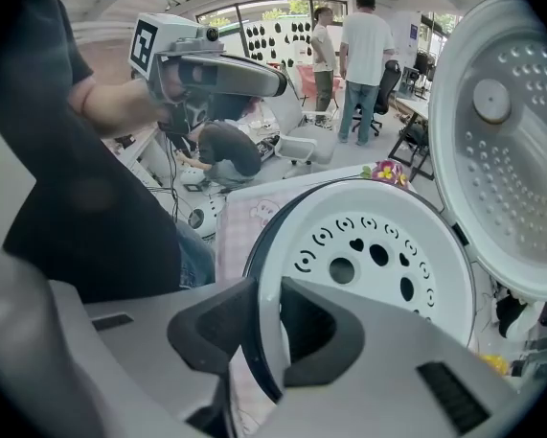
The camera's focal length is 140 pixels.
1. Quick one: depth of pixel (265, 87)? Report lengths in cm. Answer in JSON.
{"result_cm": 10.3}
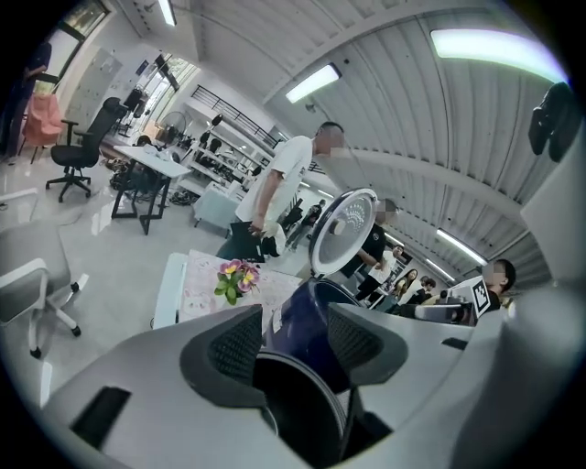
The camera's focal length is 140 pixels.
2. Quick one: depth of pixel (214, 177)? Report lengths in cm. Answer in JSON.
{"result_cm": 261.3}
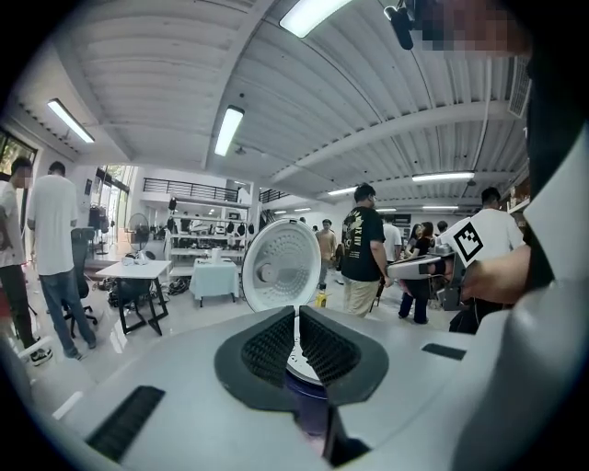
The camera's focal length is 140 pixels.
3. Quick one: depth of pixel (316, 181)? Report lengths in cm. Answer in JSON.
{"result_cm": 381.0}
